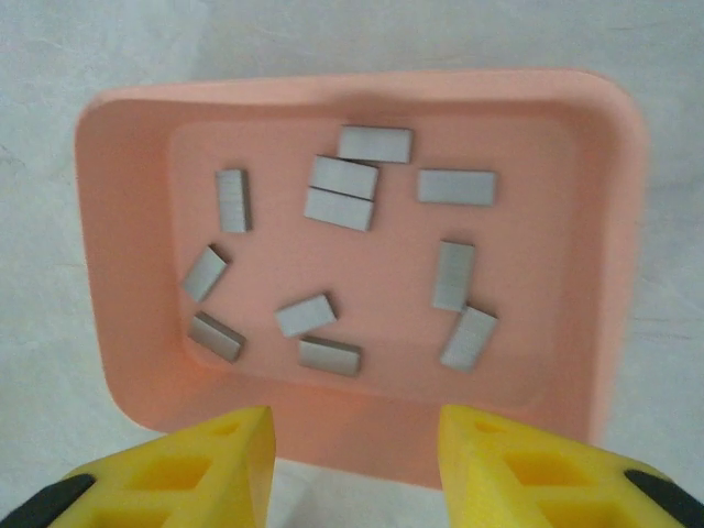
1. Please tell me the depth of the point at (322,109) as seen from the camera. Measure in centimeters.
15.1 cm.
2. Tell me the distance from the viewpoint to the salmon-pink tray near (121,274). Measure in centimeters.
17.3 cm.
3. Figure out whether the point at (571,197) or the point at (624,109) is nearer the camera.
The point at (624,109).
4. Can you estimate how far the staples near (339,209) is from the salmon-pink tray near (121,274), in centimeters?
9.2 cm.
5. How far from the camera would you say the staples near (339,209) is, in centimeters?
16.7 cm.
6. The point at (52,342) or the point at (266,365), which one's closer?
The point at (266,365).
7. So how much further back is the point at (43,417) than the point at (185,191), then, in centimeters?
6.8 cm.
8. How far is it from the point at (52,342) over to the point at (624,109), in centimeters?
28.3 cm.
